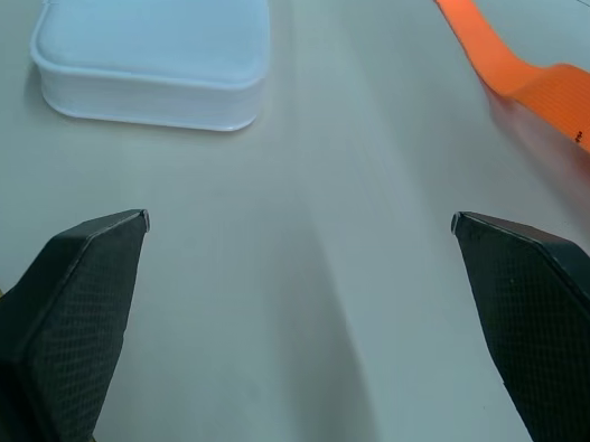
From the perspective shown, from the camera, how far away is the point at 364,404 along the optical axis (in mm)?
128

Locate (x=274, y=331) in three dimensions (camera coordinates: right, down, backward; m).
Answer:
(-0.006, 0.033, -0.133)

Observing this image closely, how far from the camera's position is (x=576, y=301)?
6.4 cm

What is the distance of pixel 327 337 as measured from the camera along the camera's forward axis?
0.447ft

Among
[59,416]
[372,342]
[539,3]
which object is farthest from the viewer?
[539,3]

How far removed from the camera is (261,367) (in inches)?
4.99

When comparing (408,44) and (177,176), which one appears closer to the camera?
(177,176)

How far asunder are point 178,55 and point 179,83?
0.034 feet

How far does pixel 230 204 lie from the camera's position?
0.16m

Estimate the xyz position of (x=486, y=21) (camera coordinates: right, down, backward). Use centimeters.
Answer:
(11.1, -11.6, -25.7)

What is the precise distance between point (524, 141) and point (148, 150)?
17.0 cm

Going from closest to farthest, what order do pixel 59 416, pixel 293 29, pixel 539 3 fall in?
1. pixel 59 416
2. pixel 293 29
3. pixel 539 3

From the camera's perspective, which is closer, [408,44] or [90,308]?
[90,308]

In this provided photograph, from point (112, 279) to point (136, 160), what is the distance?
0.09m

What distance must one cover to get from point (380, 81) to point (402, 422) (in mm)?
150

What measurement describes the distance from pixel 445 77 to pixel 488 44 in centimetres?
4.5

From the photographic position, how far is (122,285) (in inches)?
3.25

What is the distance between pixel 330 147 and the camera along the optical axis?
18.1cm

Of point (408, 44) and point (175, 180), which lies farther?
point (408, 44)

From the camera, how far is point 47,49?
138 millimetres

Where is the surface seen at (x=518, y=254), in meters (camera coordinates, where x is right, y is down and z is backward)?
(0.038, 0.006, -0.077)

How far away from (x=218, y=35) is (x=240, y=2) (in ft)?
0.08

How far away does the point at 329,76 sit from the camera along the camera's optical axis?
0.674ft
